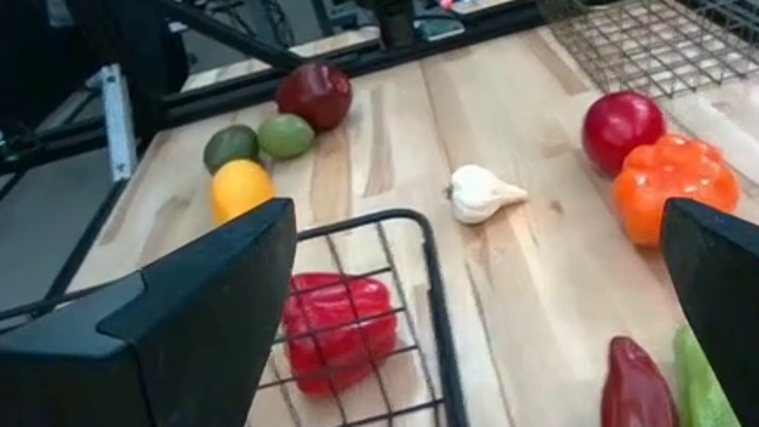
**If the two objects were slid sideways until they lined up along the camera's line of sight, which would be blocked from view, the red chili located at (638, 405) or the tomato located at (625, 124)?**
the tomato

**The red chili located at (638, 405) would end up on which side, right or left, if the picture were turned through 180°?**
left

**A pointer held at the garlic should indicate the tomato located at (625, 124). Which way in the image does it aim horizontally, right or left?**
right

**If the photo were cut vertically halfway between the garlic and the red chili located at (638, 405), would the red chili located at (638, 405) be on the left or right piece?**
right

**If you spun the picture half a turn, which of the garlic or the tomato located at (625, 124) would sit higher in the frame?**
the garlic

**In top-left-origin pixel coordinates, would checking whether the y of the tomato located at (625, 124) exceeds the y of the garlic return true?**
no

